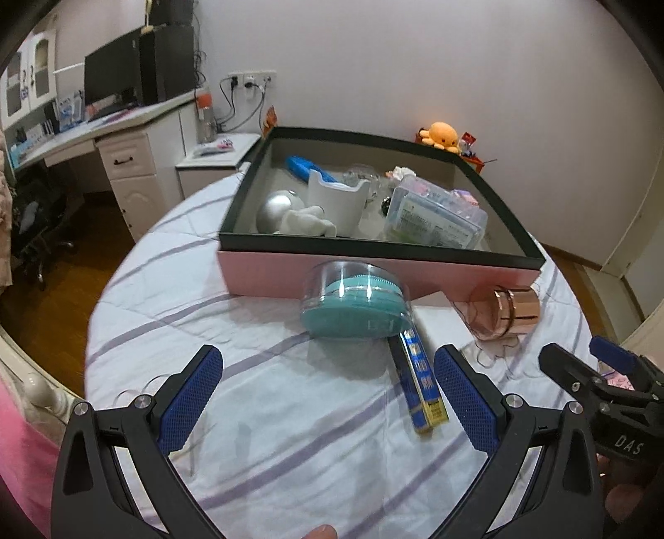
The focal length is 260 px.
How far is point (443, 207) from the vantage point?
19.3 cm

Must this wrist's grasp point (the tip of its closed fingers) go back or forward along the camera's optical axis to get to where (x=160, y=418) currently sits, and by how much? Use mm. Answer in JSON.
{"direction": "back", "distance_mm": 74}

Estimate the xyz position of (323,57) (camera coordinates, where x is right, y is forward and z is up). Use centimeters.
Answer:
(-1.2, 85.9, 98.3)

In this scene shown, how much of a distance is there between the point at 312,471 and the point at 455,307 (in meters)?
0.170

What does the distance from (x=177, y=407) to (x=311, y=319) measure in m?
0.097

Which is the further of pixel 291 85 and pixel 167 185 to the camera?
pixel 291 85

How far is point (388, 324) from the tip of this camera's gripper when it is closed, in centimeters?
4.2

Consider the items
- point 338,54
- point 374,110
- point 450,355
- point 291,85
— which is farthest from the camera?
point 374,110

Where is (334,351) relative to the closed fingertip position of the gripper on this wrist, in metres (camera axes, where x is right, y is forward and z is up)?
(0.006, 0.034, -0.017)

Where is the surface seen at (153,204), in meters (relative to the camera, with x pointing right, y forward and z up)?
(-0.732, 0.880, 0.293)

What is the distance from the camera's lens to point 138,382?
0.409 ft

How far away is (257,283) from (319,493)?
0.143m

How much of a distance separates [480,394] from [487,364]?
0.418ft

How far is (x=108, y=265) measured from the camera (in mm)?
1020

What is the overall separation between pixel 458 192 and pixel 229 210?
0.223 meters

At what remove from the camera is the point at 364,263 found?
0.156 m

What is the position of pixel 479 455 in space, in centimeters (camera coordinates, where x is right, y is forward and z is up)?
(10.3, 11.5, -12.2)

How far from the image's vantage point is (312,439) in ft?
0.405

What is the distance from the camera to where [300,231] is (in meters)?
0.173

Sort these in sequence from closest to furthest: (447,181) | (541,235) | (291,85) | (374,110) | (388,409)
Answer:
(388,409)
(447,181)
(291,85)
(374,110)
(541,235)

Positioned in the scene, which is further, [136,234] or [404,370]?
[136,234]

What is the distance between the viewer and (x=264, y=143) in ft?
0.846

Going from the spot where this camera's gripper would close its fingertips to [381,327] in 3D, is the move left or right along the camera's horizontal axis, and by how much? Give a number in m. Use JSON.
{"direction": "right", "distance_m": 0.034}

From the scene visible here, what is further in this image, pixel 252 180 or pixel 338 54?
pixel 338 54

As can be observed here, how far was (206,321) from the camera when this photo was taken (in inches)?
6.54

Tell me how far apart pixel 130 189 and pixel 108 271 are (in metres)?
0.520

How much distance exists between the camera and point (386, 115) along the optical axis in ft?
3.478
